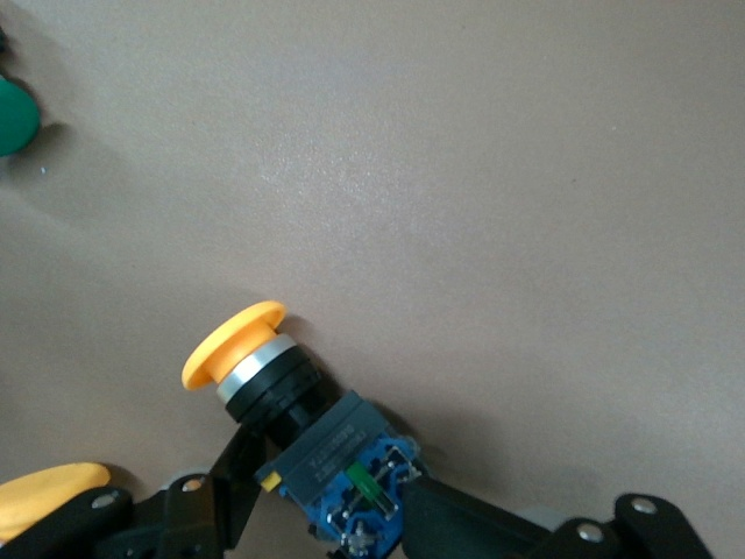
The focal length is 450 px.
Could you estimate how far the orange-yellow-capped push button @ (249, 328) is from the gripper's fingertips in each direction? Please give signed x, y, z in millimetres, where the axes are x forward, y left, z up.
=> (-23, 29, 45)
